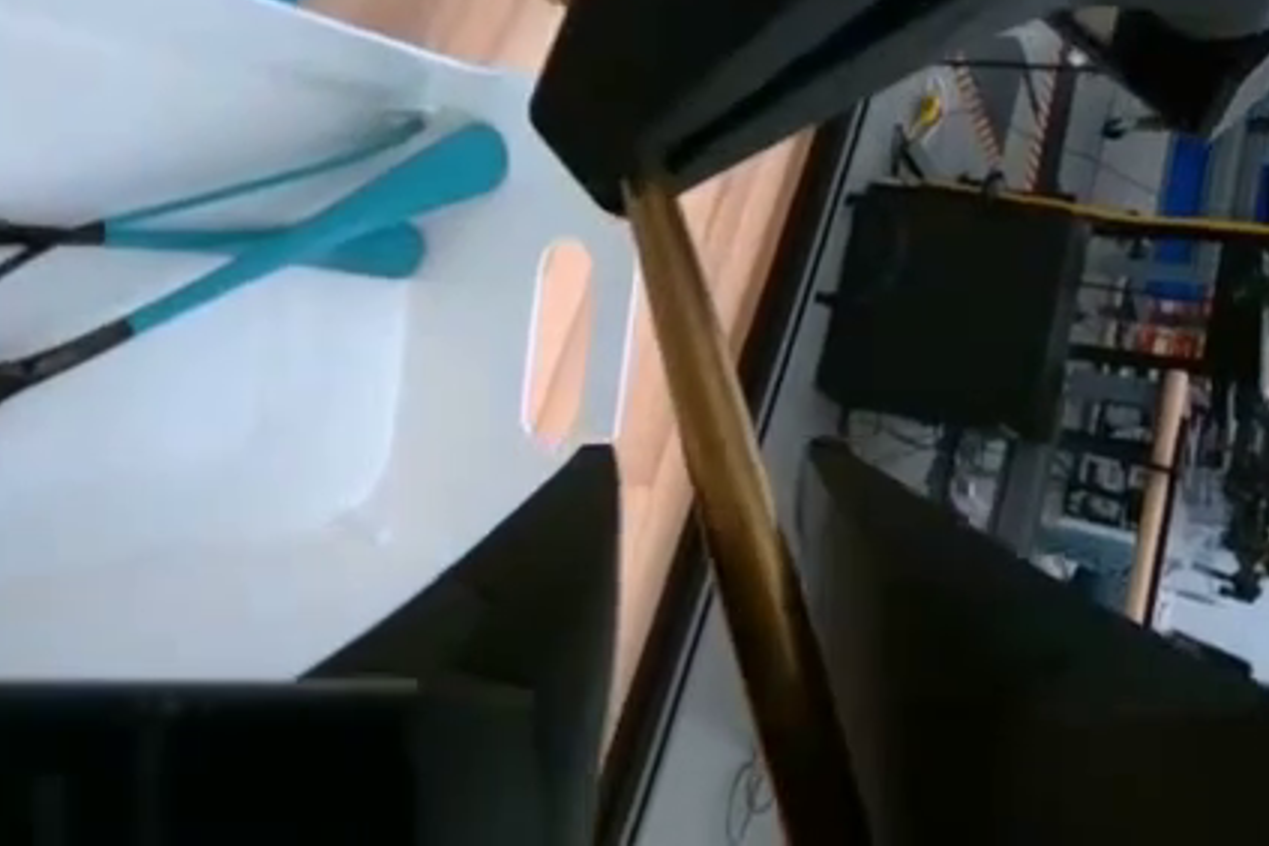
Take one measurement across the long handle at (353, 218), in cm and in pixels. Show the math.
Physical span: about 10.5 cm
Endpoints: (134, 329), (501, 145)
Apparent span = sqrt((501 - 134)^2 + (329 - 145)^2) = 411 px
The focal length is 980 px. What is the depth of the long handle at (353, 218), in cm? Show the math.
Depth = focal length * physical span / apparent span = 980 * 10.5 / 411 = 25.0 cm
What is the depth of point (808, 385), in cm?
247.6
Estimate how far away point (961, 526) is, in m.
0.08
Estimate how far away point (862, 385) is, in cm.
244.0
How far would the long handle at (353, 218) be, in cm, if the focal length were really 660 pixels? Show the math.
Depth = focal length * physical span / apparent span = 660 * 10.5 / 411 = 16.9 cm
